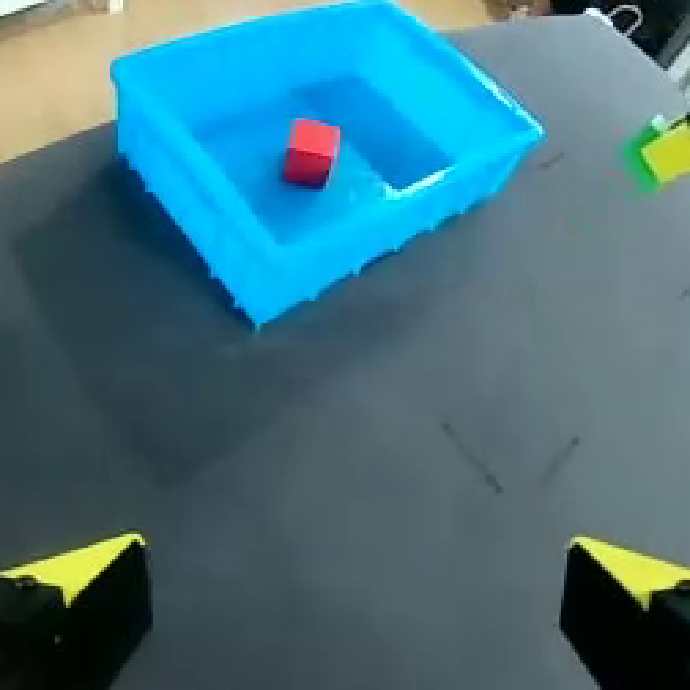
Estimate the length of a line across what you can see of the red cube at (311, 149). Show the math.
Physical size ≈ 4.3 cm
Edges: (304, 188), (318, 121)
Size in the image = √((318 - 304)² + (188 - 121)²) = 68 px
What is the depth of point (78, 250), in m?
0.297
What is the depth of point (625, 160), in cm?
50.7
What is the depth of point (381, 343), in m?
0.320
